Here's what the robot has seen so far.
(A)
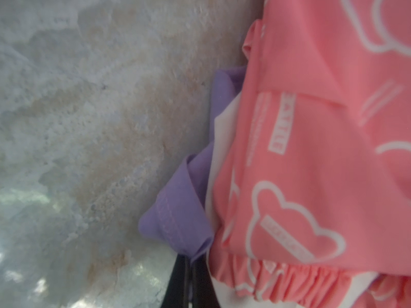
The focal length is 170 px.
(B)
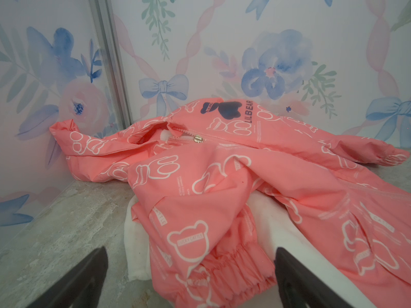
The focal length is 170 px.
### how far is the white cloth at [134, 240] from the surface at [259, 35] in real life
43.9 centimetres

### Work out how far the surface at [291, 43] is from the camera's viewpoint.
39.5 centimetres

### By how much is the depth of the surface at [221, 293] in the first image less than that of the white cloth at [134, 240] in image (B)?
9.4 centimetres

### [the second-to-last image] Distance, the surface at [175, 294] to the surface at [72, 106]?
8.4 centimetres

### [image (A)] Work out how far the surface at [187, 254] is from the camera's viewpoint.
7.9 centimetres

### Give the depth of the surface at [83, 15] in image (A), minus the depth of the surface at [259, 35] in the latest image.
-32.2 centimetres

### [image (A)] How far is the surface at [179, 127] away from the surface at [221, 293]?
8.8 centimetres

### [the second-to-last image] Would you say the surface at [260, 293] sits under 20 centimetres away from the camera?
Yes

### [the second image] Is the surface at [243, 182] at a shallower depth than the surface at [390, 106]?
Yes

